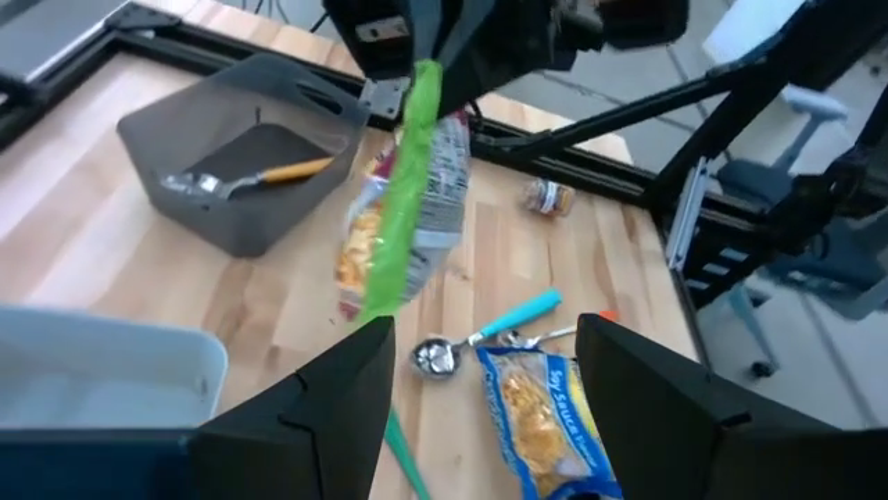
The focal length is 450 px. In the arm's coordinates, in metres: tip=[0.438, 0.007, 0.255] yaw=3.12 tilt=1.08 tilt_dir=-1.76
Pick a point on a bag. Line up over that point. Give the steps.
Bag: at (403, 209)
Spot straight below the gripper: below the picture
Gap right in the picture ~ -0.016 m
Gap up in the picture ~ 0.088 m
Picture right, in the arm's axes = (cos(yaw), sin(yaw)) = (cos(3.12), sin(3.12)) = (-1.000, 0.022)
Picture up, in the arm's axes = (-sin(yaw), cos(yaw)) = (-0.022, -1.000)
Move = gap right * picture right + gap up * picture up = -0.016 * (-1.000, 0.022) + 0.088 * (-0.022, -1.000) = (0.014, -0.088) m
New position = tip + move = (0.438, 0.007) + (0.014, -0.088) = (0.452, -0.081) m
Length of the move = sqrt(0.014**2 + (-0.088)**2) = 0.089 m
Lined up to begin with (within 0.02 m)? 0.089 >= 0.02, so no
